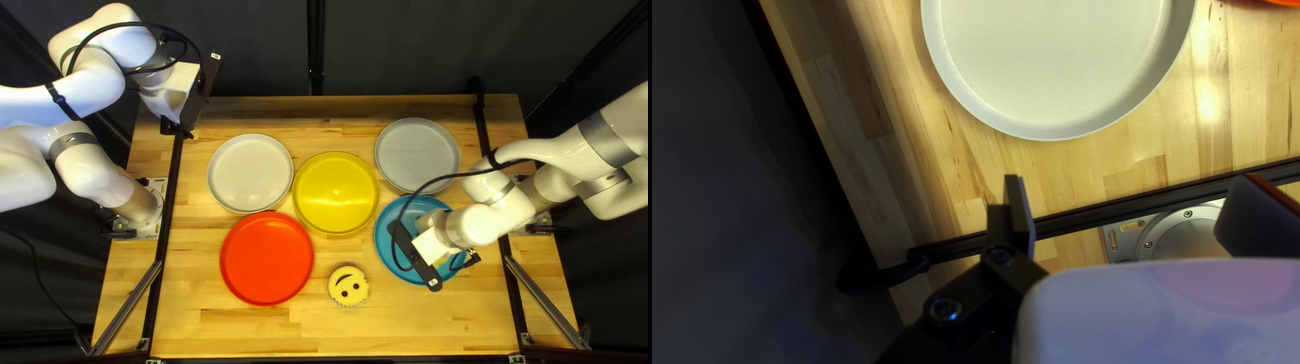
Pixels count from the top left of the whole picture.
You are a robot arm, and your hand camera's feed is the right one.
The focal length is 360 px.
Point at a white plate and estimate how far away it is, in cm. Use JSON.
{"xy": [1057, 60], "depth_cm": 36.0}
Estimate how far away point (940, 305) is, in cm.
9.4
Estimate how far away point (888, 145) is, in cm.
40.1
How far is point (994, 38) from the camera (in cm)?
35.4
